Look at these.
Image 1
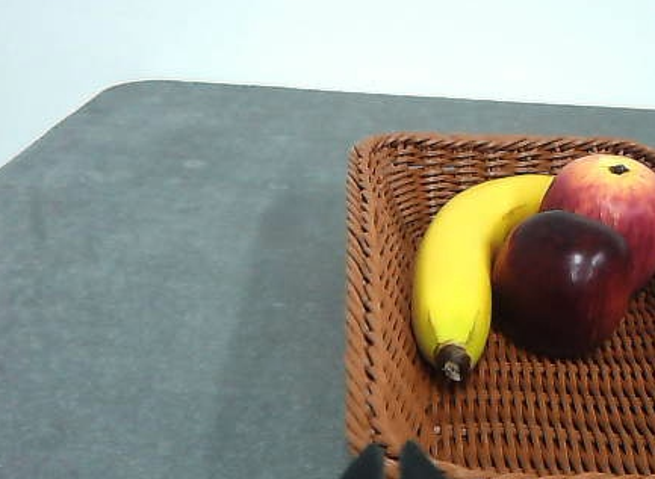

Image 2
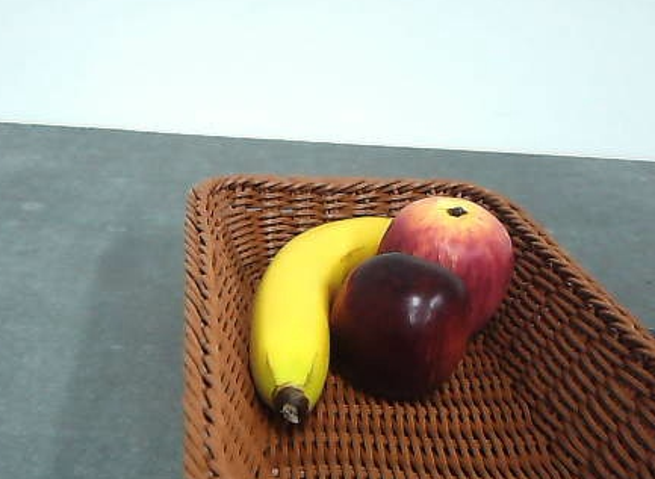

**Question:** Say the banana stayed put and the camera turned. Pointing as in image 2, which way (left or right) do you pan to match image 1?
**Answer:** left

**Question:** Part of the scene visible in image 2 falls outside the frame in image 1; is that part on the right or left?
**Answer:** right

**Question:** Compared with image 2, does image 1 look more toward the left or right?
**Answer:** left

